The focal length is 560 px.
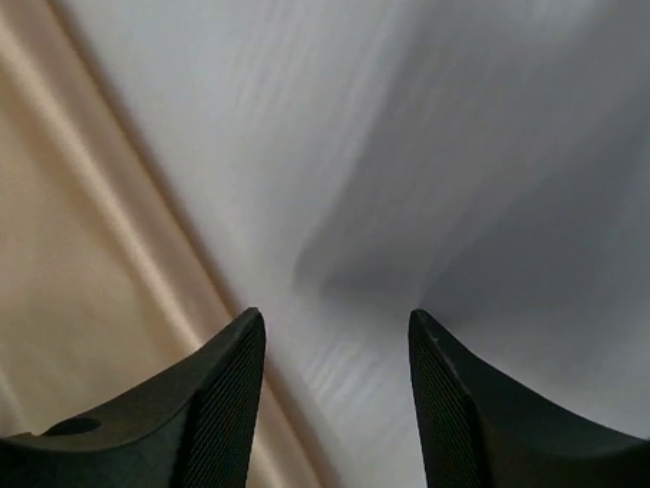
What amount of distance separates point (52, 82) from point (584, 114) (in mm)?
145

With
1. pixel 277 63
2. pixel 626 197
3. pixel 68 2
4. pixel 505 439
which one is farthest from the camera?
pixel 68 2

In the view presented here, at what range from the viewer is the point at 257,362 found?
0.133 metres

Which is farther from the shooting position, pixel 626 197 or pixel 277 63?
pixel 277 63

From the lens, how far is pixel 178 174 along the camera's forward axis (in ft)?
0.539

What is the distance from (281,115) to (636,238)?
0.279ft

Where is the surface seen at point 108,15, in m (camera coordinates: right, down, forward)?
(-0.057, -0.060, 0.150)

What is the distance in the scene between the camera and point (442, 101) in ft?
0.392

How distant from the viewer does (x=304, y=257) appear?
0.157m

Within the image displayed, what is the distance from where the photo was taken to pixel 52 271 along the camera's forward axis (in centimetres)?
21.8

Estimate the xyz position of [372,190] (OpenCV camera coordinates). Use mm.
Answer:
(12, -13, 137)

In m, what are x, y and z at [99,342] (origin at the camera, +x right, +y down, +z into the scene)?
(-0.090, 0.039, 0.226)

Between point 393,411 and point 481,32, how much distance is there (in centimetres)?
11.0

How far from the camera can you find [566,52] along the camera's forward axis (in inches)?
4.12

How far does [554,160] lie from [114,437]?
9.6 cm

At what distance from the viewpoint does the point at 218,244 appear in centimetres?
17.0

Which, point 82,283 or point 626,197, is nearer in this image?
point 626,197

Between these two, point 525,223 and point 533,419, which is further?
point 525,223

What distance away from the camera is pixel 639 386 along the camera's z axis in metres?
0.129

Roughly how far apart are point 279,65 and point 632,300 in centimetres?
9.6

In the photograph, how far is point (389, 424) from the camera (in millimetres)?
173

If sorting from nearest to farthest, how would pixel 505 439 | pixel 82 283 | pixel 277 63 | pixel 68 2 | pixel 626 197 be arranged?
pixel 505 439 → pixel 626 197 → pixel 277 63 → pixel 68 2 → pixel 82 283
